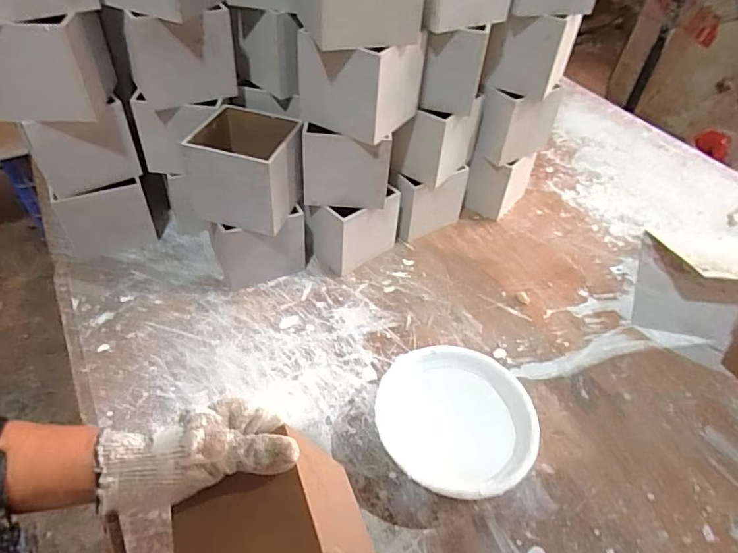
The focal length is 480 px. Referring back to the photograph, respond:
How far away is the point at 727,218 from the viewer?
2.904 feet

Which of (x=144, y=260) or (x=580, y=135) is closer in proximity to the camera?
(x=144, y=260)

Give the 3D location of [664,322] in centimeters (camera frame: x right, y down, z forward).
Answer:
(43.4, 6.8, 71.2)

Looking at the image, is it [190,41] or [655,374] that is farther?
[655,374]

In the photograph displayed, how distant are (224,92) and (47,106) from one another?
209mm

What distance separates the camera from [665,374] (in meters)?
0.65

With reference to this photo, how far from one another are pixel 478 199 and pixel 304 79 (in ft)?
1.24

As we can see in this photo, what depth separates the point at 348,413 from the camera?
0.57 metres

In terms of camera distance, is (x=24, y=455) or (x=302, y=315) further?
(x=302, y=315)

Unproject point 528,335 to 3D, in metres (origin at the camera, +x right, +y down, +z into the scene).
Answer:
(0.224, 0.082, 0.677)

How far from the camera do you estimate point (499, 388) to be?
55.7 cm

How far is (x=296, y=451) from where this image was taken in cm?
35.2

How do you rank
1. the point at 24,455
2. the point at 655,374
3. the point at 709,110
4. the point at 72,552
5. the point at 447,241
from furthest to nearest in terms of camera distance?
the point at 709,110
the point at 72,552
the point at 447,241
the point at 655,374
the point at 24,455

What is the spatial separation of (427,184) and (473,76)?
168mm

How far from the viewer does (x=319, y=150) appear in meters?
0.61

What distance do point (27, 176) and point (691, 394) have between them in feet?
5.79

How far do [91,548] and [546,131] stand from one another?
1.24m

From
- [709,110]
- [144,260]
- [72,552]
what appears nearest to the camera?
[144,260]

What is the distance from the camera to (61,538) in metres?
1.06

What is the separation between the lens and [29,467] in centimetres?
32.2

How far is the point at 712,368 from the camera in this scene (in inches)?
26.11

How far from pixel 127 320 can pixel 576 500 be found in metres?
0.59

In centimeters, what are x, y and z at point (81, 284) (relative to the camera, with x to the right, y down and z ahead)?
(-40.2, 1.1, 67.7)
